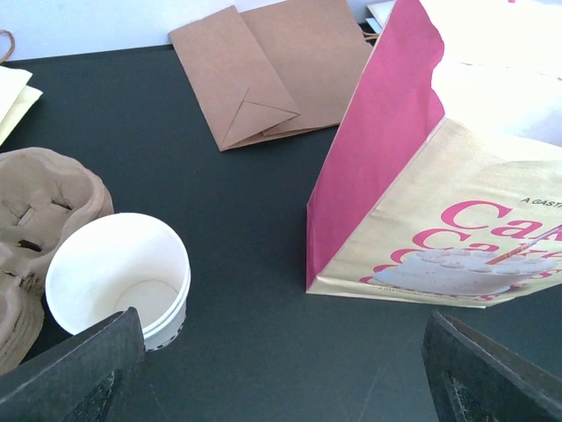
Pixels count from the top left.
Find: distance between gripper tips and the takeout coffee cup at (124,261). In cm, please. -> 23.0 centimeters
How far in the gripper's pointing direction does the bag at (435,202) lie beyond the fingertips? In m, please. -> 0.096 meters
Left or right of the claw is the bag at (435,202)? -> right
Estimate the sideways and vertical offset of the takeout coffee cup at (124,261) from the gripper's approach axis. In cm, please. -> left 13.4 centimeters / down 8.8 centimeters
